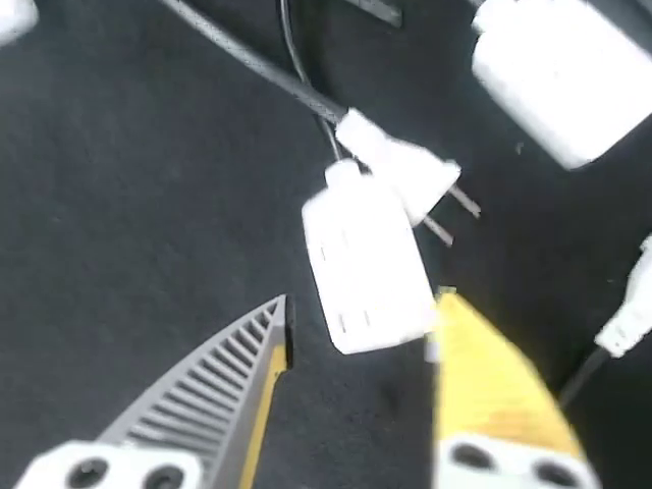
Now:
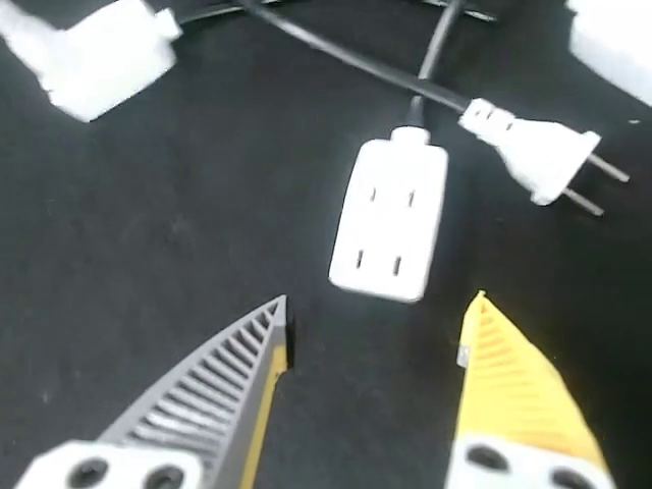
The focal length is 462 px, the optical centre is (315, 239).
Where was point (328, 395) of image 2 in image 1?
hidden
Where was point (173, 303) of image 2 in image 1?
[47, 288]
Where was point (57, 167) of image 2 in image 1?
out of view
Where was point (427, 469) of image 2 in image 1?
[305, 449]
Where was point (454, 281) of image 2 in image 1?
hidden
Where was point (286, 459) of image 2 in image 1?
hidden
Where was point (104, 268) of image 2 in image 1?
out of view
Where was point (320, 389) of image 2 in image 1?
hidden
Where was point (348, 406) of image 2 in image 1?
hidden
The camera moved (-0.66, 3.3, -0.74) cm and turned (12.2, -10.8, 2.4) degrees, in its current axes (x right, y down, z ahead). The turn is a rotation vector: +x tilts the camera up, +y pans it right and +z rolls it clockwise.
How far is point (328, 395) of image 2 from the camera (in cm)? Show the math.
In image 1: hidden, so can't triangulate
Depth ~ 16.2 cm
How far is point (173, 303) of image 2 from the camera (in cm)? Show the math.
In image 1: (47, 288)
Lens distortion: small
Without the rotation = (47, 288) rotated by (-12.2, 10.8, -2.4) degrees = (148, 392)
Parallax in y = 392 - 303 = 89 px
Pixels from centre = 392 - 239 = 153 px
Depth = (focal length * move down - pixels from centre * move ahead) / parallax = (462 * 3.3 - 153 * (-0.74)) / 89 = (1524.6 - (-113.22)) / 89 = 1637.82 / 89 = 18.4 cm
